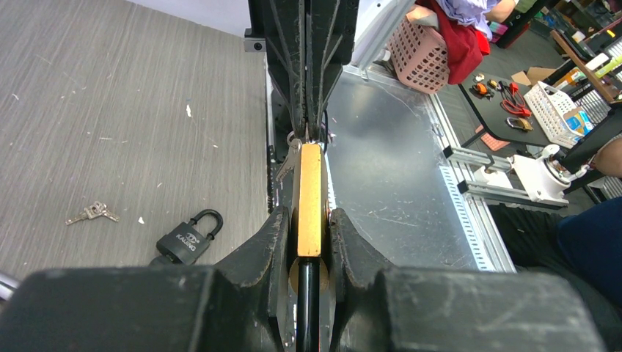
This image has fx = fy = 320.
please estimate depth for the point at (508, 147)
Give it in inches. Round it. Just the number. 47
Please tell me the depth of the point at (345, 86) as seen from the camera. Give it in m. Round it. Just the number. 0.85
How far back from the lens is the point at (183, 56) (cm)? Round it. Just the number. 66
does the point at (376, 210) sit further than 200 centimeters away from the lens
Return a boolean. False
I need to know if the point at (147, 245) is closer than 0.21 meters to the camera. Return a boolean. False
